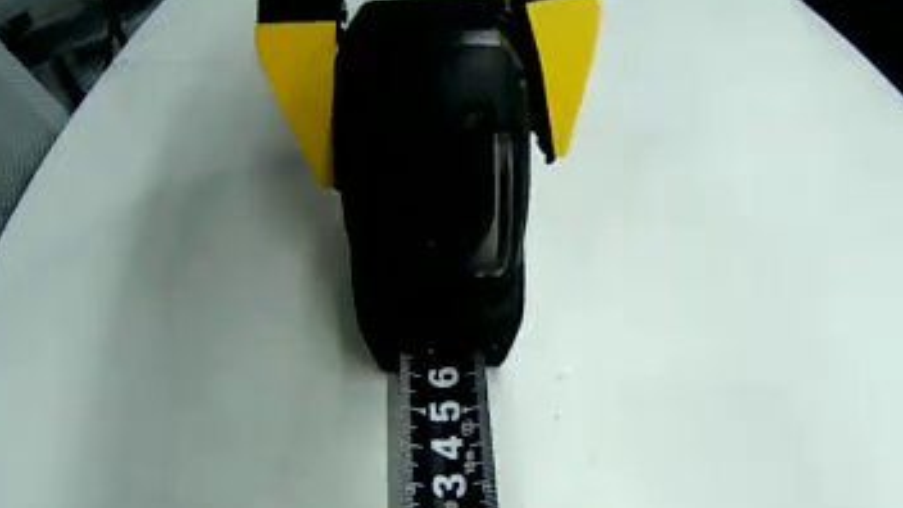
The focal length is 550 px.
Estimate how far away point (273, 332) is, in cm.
16.6
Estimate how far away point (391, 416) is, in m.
0.15
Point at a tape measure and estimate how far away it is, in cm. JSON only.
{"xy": [445, 440], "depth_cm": 13.3}
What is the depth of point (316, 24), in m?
0.12
